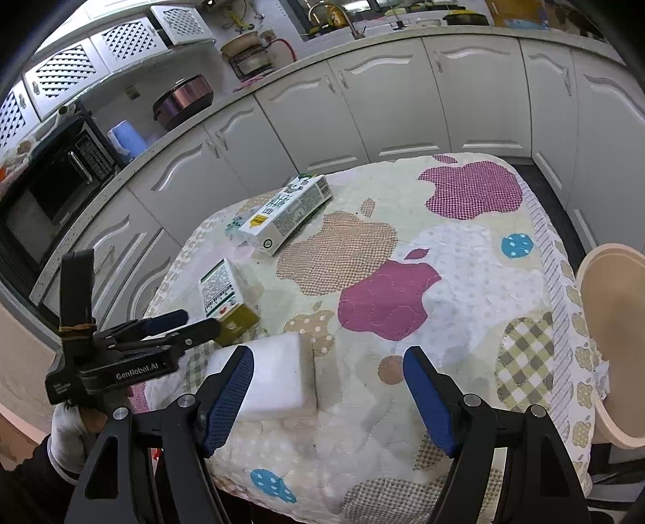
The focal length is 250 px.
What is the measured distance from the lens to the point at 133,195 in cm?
60.0

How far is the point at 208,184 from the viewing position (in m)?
0.879

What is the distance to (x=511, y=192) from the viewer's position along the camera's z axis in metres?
0.201

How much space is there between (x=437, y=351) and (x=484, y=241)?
0.363 ft

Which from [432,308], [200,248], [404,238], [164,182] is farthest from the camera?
[164,182]

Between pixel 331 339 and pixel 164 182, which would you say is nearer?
pixel 331 339

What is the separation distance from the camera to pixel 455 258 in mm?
189

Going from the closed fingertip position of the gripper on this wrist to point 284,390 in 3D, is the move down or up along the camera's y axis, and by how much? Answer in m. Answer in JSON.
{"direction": "down", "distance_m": 0.031}

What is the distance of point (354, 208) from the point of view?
0.287 m

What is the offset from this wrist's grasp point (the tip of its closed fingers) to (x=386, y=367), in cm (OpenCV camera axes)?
(4.2, 1.9, 3.3)

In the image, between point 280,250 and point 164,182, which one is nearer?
point 280,250

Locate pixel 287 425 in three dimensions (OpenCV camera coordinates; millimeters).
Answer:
(-27, 102, 162)

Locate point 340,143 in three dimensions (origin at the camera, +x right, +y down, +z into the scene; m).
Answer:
(0.085, -0.793, 1.206)

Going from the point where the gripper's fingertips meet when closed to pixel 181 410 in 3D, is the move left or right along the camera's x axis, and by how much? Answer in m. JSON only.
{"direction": "left", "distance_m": 0.049}

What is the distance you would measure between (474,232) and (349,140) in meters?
1.231

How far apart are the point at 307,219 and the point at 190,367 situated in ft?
0.750

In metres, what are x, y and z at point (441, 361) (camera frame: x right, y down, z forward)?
(0.078, 0.049, 0.148)

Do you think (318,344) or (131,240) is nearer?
(318,344)

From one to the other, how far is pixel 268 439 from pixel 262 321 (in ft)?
0.371

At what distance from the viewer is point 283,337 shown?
6.97 inches

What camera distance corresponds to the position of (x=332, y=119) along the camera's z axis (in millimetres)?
1083

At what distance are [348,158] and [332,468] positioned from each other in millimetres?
1433

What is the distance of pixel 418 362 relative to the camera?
99 millimetres

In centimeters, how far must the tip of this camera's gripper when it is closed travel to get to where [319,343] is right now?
6.8

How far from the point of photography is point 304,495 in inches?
5.02

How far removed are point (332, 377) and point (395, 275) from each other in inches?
3.88

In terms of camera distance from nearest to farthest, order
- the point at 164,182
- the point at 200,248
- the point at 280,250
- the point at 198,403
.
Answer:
1. the point at 198,403
2. the point at 280,250
3. the point at 200,248
4. the point at 164,182
